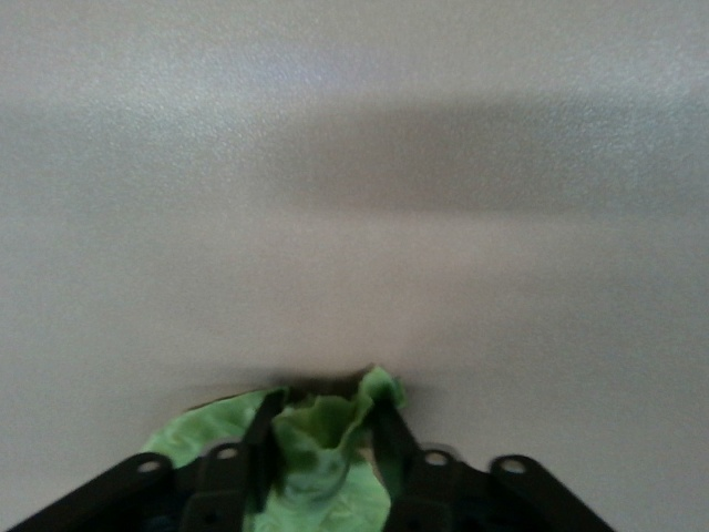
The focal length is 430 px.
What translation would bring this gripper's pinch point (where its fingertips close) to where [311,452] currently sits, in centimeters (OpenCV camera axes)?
(-0.4, -0.7, -3.3)

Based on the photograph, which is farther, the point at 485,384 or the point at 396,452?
the point at 485,384

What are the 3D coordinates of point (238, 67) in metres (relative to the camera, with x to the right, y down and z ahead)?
(-0.034, -0.059, 0.123)

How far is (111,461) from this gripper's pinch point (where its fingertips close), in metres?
0.090

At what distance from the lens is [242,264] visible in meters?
0.141

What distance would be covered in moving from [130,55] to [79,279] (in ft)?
0.246

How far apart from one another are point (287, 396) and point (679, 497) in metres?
0.153

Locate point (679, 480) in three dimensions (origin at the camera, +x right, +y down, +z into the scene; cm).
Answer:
(12.0, 7.8, 15.9)

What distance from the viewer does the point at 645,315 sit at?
140 mm

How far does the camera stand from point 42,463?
0.172 m

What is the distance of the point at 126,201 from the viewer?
0.136 metres

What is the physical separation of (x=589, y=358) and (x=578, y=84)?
0.288 feet

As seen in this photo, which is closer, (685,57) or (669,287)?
(685,57)

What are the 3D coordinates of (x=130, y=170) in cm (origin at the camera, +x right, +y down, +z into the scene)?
(-7.1, -3.1, 13.3)

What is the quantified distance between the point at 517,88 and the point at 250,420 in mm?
138

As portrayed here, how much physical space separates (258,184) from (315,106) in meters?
0.029

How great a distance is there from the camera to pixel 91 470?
173 mm

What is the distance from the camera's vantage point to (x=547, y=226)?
132 mm

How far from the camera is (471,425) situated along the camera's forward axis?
0.157 m

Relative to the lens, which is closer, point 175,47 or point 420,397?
point 175,47

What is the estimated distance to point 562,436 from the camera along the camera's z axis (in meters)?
0.155

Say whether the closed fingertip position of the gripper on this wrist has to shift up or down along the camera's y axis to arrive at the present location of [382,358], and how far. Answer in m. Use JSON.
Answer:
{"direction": "up", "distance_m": 0.031}

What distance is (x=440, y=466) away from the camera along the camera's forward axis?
113 mm

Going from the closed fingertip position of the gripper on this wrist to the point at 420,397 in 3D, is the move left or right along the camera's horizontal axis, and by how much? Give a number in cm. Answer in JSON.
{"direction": "right", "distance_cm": 3.3}

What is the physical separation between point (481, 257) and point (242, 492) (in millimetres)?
94
